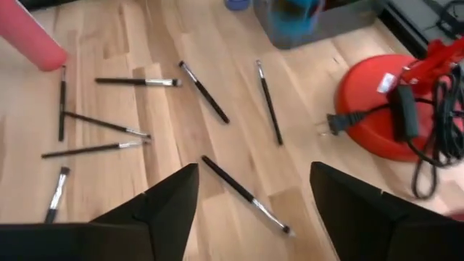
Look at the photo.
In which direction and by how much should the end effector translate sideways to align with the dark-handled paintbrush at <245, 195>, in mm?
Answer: For the dark-handled paintbrush at <245, 195>: 1 millimeter left.
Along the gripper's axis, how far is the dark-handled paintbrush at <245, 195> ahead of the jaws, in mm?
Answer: About 128 millimeters, forward only.
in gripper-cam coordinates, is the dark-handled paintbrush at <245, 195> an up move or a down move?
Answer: In the picture, down.
